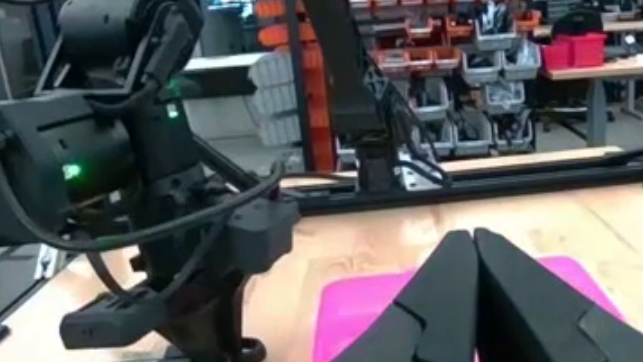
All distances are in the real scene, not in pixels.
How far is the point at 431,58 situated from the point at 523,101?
362 mm

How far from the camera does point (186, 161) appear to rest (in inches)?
15.61

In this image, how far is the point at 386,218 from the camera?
663 millimetres

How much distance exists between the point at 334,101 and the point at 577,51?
1637 millimetres

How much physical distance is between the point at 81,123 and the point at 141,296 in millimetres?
109

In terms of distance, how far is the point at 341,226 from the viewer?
2.177 ft

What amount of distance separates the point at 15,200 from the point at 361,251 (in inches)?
13.46

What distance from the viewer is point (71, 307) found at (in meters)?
0.563

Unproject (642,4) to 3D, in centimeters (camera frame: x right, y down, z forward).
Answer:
(188.4, -104.0, 315.1)

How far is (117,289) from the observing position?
0.383m

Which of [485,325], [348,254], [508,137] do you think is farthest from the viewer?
[508,137]

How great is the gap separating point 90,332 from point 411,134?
46.2 cm

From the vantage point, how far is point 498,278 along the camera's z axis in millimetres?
82

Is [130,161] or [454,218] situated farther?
[454,218]

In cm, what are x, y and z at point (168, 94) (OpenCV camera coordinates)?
(-9.3, -5.4, 37.9)

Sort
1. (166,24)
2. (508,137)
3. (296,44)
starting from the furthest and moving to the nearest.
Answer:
(296,44), (508,137), (166,24)

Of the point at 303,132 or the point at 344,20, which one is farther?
the point at 303,132

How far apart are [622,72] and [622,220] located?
5.129 ft

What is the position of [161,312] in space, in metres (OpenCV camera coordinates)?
(-0.094, 0.079, 0.374)

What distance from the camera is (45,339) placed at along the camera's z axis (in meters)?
0.514

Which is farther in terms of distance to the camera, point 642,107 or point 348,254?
point 642,107

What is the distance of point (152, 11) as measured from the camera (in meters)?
0.365

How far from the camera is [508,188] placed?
0.681 m
